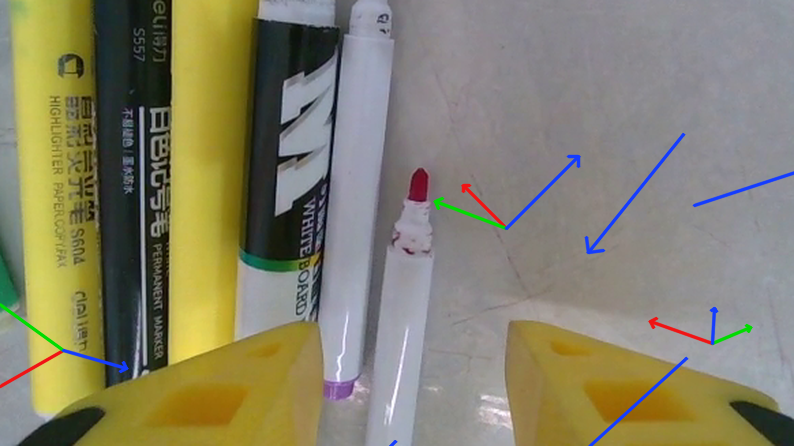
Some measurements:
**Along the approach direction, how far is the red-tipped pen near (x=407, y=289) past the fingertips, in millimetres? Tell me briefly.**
Roughly 14 mm ahead of the tips.

